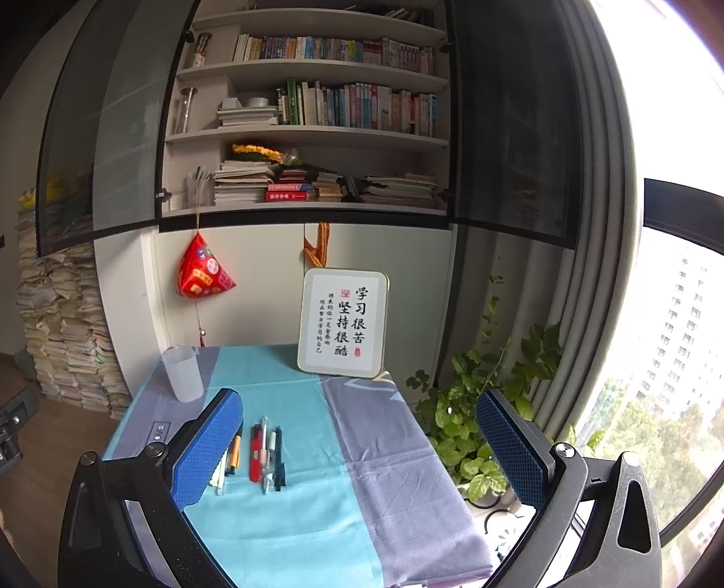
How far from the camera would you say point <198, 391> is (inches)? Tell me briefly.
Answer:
The z-distance from the camera to point <198, 391> is 19.2 inches.
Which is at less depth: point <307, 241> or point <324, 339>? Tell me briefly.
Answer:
Checking point <307, 241> against point <324, 339>, the one with less depth is point <324, 339>.
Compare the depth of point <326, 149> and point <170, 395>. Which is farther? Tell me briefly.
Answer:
Comparing point <326, 149> with point <170, 395>, the object at greater depth is point <326, 149>.
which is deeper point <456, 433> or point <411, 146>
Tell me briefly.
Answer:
Between point <456, 433> and point <411, 146>, the more distant from the lens is point <411, 146>.
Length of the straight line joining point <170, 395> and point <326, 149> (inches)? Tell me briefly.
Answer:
Point <326, 149> lies at a distance from point <170, 395> of about 41.0 inches.
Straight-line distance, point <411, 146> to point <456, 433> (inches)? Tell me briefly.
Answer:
A string stretched from point <411, 146> to point <456, 433> would measure 38.9 inches.
